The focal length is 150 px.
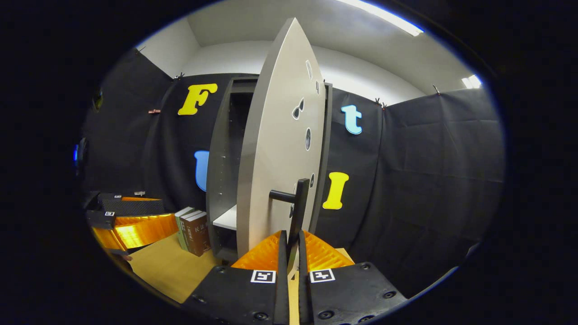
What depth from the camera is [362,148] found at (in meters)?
0.947

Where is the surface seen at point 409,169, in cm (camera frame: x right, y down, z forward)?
(76.6, 2.7, 69.9)

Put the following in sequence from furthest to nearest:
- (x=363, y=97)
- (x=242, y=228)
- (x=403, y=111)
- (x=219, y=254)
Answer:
(x=363, y=97), (x=403, y=111), (x=219, y=254), (x=242, y=228)

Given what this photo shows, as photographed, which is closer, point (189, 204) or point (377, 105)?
point (189, 204)

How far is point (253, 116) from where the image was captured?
0.375ft

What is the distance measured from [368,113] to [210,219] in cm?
122.3

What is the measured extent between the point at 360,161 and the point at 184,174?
4.095 feet

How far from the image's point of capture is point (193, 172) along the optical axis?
822mm

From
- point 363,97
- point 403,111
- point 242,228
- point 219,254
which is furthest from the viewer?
point 363,97

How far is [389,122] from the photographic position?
2.963ft

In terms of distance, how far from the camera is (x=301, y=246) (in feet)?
0.315

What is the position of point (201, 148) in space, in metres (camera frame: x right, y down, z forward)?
(-0.594, -0.129, 0.825)

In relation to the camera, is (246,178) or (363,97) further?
(363,97)

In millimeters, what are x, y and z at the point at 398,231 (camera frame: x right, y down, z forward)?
(708, 486, 655)

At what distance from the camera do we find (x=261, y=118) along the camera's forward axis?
0.112 m

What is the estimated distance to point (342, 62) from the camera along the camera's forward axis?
37.92 inches

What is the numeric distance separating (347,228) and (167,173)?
1435 mm

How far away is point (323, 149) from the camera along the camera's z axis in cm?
41.1

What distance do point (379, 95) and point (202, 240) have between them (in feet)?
5.768

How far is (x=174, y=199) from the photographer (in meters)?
0.793

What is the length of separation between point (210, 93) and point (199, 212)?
0.903 m

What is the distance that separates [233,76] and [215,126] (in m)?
0.777

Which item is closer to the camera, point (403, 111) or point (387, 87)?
point (403, 111)
